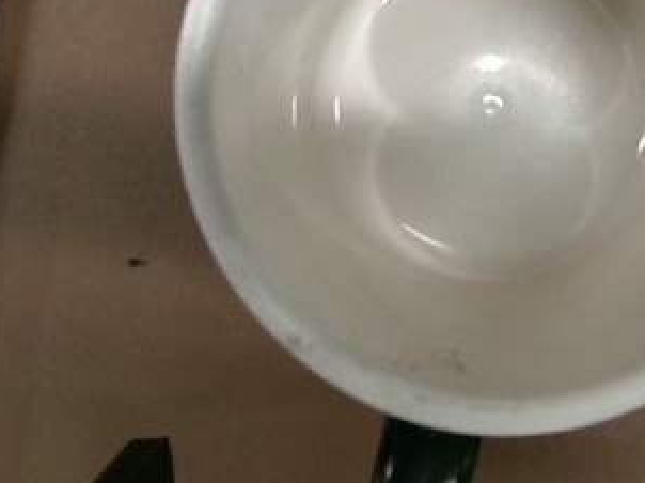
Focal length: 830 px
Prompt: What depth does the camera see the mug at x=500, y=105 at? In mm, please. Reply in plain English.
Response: It's about 190 mm away.

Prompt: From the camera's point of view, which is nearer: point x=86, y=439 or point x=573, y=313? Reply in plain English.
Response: I'd say point x=573, y=313.

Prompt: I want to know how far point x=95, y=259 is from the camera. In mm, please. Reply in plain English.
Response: It's about 223 mm away.

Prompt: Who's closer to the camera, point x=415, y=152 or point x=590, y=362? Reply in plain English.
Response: Pretty sure it's point x=590, y=362.

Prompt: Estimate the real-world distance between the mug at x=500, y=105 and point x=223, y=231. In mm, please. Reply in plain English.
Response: About 93 mm apart.

